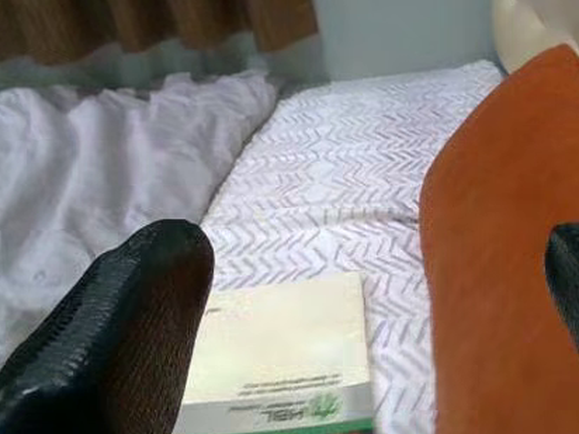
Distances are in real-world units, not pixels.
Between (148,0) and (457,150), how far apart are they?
74.9 centimetres

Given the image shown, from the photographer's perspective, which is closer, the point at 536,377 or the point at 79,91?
the point at 536,377

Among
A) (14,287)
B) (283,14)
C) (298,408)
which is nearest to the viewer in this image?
(298,408)

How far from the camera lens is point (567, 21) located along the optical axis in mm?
598

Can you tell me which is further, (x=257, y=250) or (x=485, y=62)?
(x=485, y=62)

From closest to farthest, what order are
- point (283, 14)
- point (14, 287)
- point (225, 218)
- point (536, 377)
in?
point (536, 377)
point (14, 287)
point (225, 218)
point (283, 14)

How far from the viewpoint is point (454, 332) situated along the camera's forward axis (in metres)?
0.381

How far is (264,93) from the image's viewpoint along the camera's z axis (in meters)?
1.041

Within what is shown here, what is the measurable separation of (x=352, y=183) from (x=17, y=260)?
16.35 inches

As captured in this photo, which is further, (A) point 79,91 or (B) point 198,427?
(A) point 79,91

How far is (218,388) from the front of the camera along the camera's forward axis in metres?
0.488

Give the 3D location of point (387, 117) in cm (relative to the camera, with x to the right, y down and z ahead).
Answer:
(16.3, -16.5, 92.8)

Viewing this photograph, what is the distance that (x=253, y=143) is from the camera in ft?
3.056

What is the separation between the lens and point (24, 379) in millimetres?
63

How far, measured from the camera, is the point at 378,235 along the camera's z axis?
2.112ft

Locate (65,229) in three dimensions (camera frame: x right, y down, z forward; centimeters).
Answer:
(-27.1, 1.5, 72.1)

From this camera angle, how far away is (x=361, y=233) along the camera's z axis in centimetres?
65.1

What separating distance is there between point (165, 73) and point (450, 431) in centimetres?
98.9

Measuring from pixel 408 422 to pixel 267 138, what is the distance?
60.6 centimetres

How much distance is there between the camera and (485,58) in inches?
42.25

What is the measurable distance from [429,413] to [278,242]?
0.297 m

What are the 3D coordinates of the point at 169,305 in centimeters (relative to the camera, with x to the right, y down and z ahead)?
(-1.7, 1.3, 8.3)

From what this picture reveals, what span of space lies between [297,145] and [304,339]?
439mm
